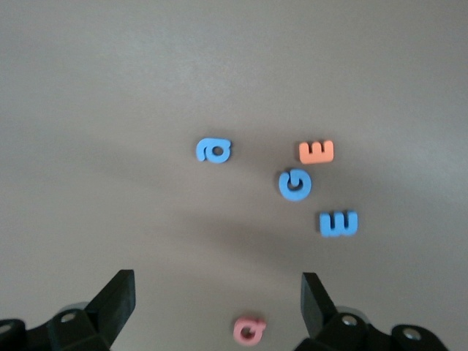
Looking at the small blue foam letter located at (207, 145), how wide is it?
0.9 in wide.

depth from camera for the small blue foam letter located at (207, 145)
It's 11.0 in away.

